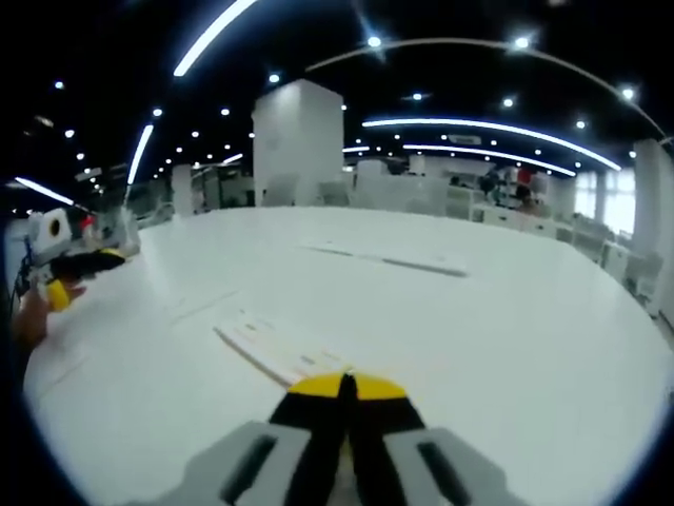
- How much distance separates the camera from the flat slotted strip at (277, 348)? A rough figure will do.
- ~15 centimetres
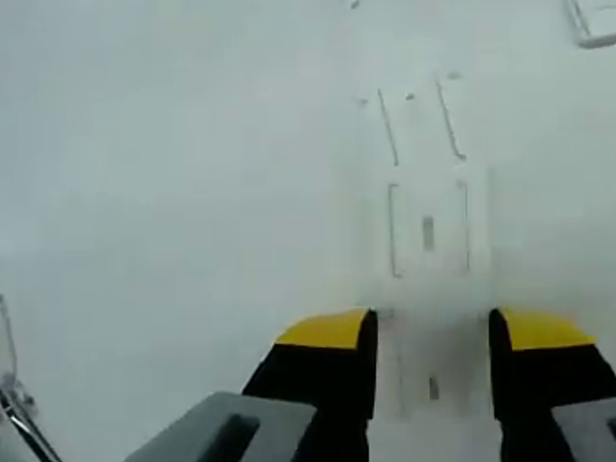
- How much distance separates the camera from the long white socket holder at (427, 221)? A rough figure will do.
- ~12 centimetres
